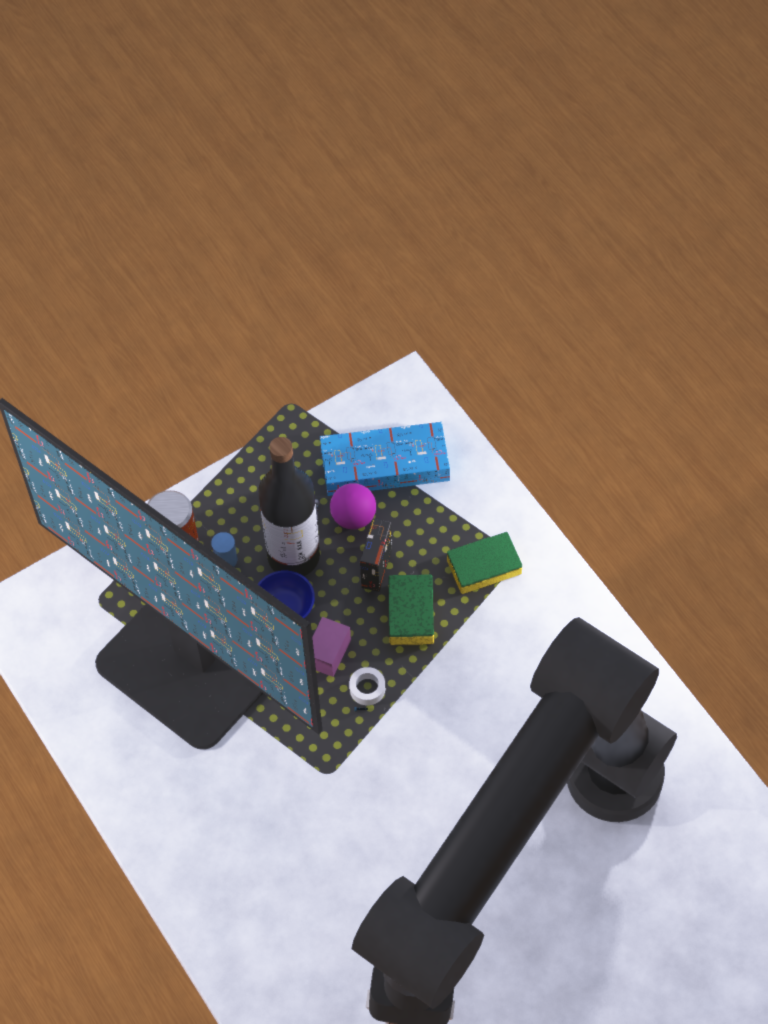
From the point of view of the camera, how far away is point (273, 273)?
4.360m

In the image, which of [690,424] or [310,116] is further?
[310,116]

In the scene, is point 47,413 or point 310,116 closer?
point 47,413

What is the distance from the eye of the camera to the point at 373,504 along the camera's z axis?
295.6cm

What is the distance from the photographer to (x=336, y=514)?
2950 millimetres

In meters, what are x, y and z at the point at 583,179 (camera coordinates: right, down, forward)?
(0.434, -0.723, 4.469)

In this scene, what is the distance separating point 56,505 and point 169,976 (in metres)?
1.212

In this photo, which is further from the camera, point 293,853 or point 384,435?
point 384,435

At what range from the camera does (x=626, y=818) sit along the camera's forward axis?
2.747 metres

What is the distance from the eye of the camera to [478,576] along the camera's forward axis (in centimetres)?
291.8

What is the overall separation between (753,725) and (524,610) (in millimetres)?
1061

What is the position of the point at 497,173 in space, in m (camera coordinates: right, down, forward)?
(0.248, -0.738, 4.482)

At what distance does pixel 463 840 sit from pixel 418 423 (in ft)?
3.171

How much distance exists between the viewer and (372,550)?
287.9 cm

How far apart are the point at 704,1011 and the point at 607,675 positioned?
61.6cm

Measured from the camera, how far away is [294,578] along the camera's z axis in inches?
115.34

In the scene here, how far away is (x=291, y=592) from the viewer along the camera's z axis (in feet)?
9.634
